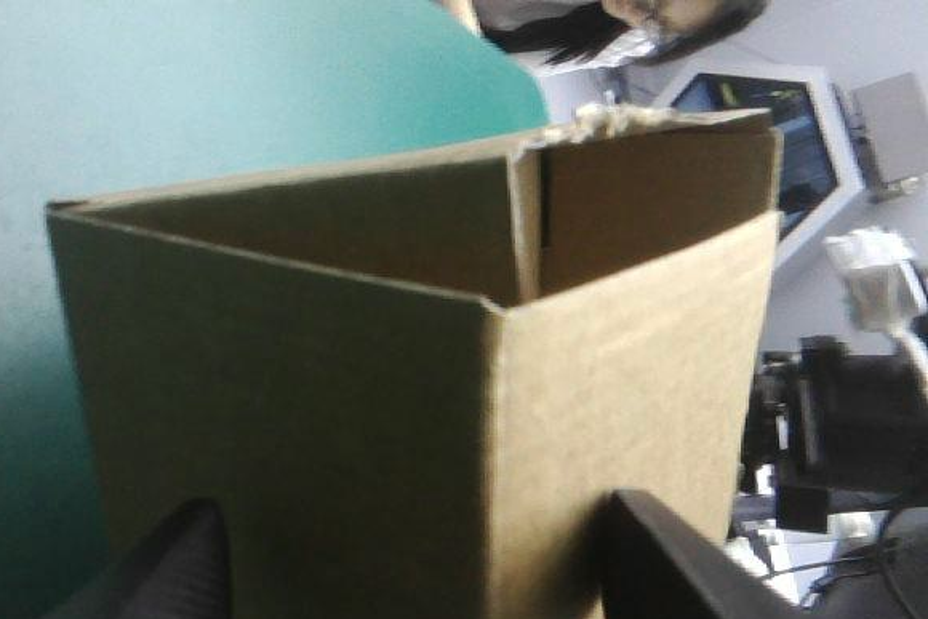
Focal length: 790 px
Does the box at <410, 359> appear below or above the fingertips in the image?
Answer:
Above.
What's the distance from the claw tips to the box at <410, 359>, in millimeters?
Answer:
40 millimeters.
